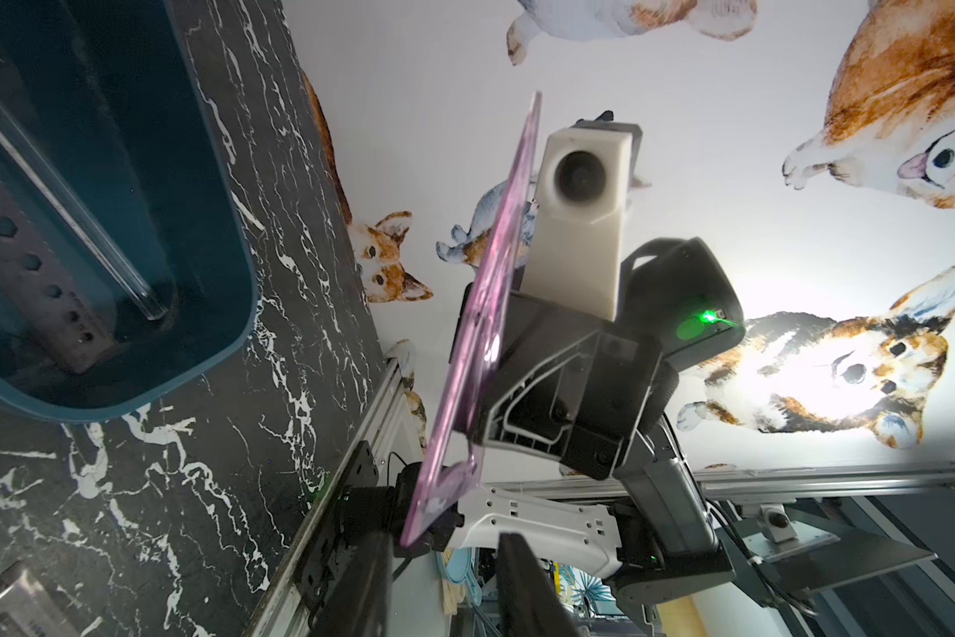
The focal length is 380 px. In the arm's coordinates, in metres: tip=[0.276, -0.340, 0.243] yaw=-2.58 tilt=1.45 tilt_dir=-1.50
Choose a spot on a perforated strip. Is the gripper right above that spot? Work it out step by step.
Perforated strip: pixel (0, 227)
Where the gripper would land: left of the image
Error right in the image ≈ -0.034 m, ignoring height (the point only appears right of the landing spot because of the viewpoint)
Error up in the image ≈ 0.139 m
Image right, in the arm's axes = (cos(yaw), sin(yaw)) = (cos(-2.58), sin(-2.58)) = (-0.846, -0.533)
Image up, in the arm's axes = (-sin(yaw), cos(yaw)) = (0.533, -0.846)
Move = error right · image right + error up · image up = -0.034 · (-0.846, -0.533) + 0.139 · (0.533, -0.846) = (0.103, -0.099) m
Goal = tip + move = (0.276, -0.340) + (0.103, -0.099) = (0.379, -0.439) m
Length of the move = √(0.103² + (-0.099)²) = 0.143 m
Lined up (within 0.02 m)? 0.143 ≥ 0.02, so no
